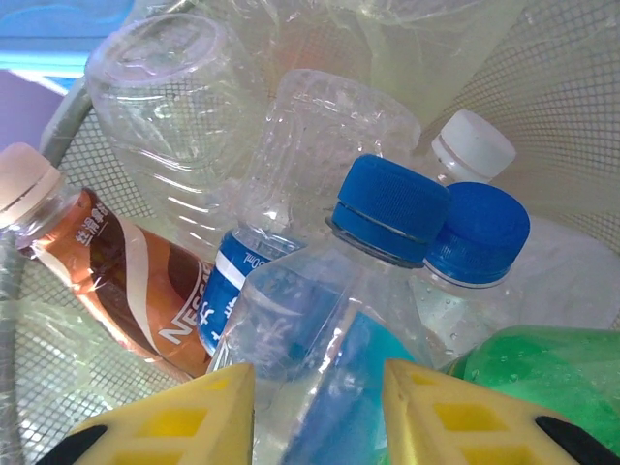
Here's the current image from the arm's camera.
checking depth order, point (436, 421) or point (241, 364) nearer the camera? point (436, 421)
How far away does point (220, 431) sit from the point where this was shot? 2.5 inches
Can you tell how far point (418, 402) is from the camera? 2.7 inches
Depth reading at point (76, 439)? 2.4 inches
